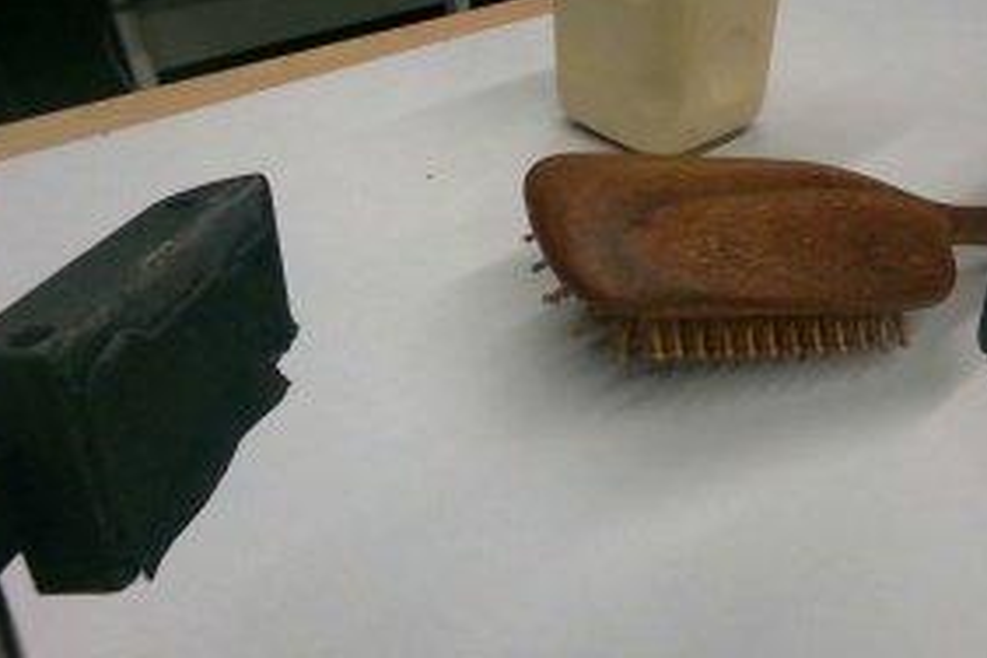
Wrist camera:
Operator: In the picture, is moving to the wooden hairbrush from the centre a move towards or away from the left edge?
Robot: away from
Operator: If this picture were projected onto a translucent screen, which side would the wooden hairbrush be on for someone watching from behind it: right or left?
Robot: left
